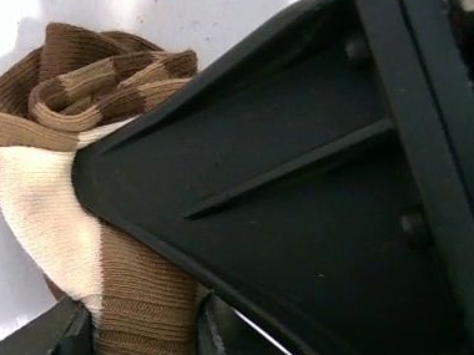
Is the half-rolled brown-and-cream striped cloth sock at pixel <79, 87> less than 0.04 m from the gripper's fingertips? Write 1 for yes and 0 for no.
0

